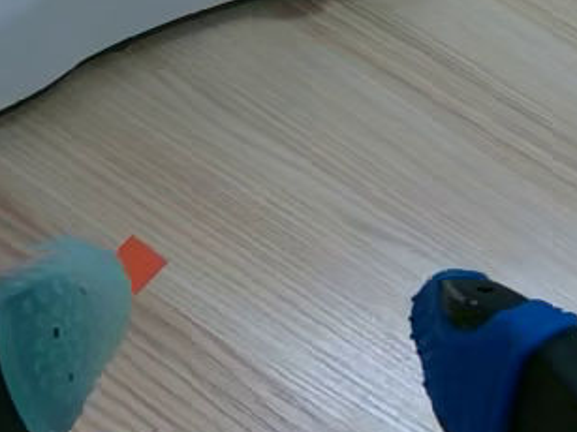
distance camera to the point at 436,196 (cm) = 33.9
the point at 309,267 camera range (cm) = 31.0
sensor-to-point at 273,164 distance (cm) = 33.2
depth reading for the point at 85,81 (cm) = 33.7
estimated depth of the point at 149,339 (cm) = 28.4
the point at 436,196 ↔ the point at 149,339 distance (cm) = 14.5
